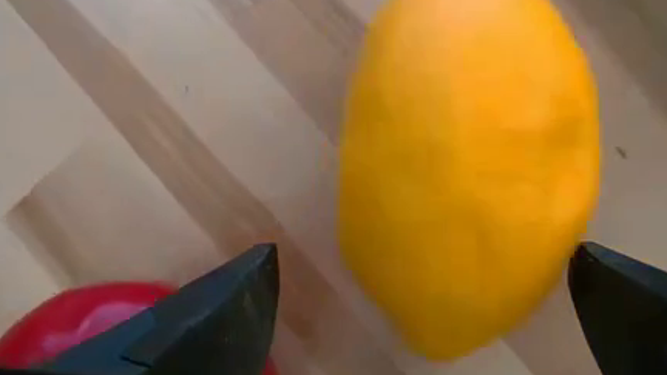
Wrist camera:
Query: Suppose the lemon leans over sideways onto the red fruit at 50,323. Which side of the lemon should be propped, left or right, camera's view? Return JSON.
Result: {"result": "left"}
Query: To slide the red fruit at 50,323 to the horizontal centre of the photo, which way should it move, left or right? Return JSON.
Result: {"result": "right"}
